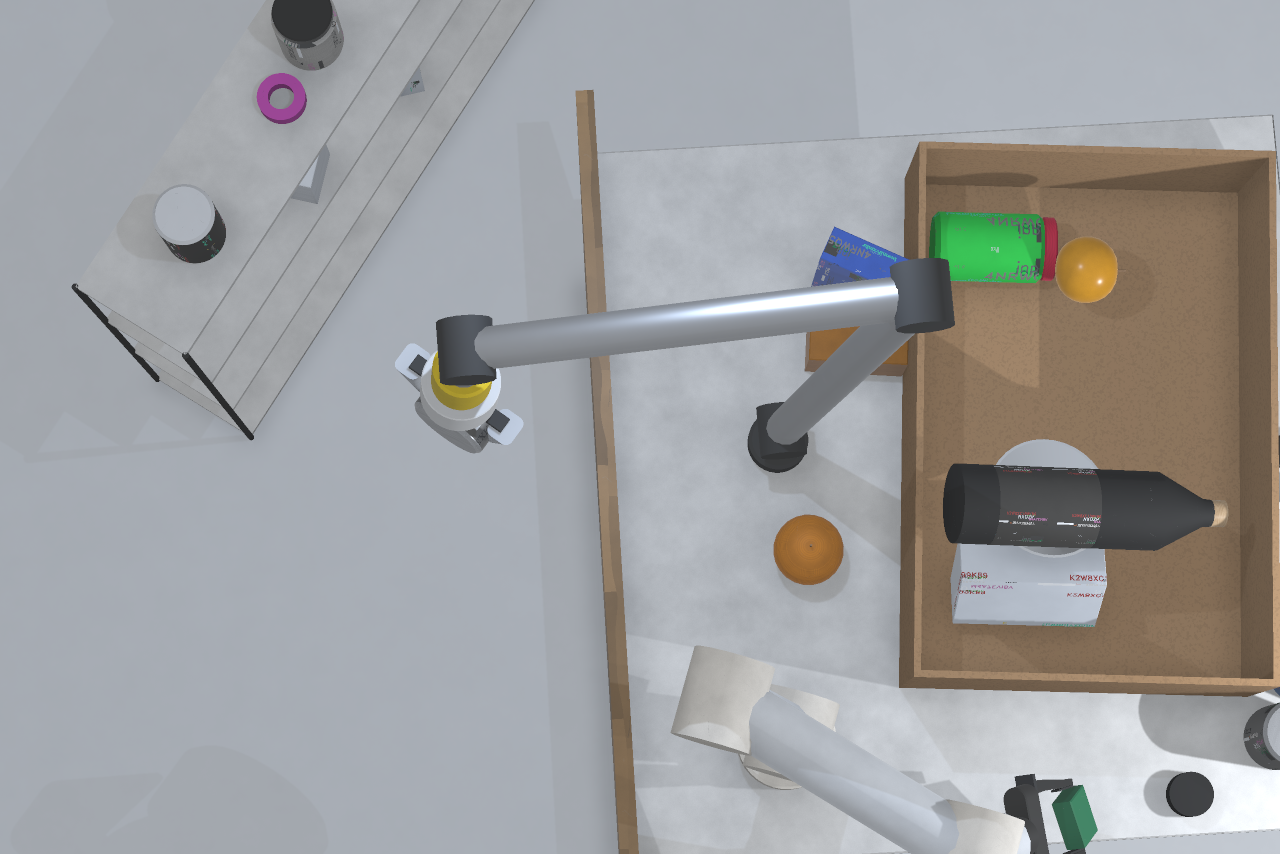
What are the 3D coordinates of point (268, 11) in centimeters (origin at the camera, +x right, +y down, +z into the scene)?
(-45.9, -51.3, 360.2)

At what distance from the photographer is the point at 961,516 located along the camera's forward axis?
10.399ft

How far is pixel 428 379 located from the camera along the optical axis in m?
2.847

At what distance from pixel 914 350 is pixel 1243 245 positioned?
0.435 meters

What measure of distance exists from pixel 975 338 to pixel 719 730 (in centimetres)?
68.3

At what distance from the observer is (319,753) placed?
409.9cm

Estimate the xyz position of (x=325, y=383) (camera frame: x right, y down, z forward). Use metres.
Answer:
(-0.451, -0.062, 4.183)

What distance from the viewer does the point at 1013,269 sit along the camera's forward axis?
3.353 meters

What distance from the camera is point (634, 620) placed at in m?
3.354

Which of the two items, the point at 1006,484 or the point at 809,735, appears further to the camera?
the point at 1006,484

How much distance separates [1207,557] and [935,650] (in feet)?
1.095

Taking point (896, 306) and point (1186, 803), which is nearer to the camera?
point (896, 306)

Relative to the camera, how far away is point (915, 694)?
334.3cm

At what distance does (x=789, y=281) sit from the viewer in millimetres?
3418

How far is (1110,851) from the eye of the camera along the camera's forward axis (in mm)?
4086

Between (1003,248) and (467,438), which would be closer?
(467,438)

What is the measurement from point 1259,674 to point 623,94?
1447 mm
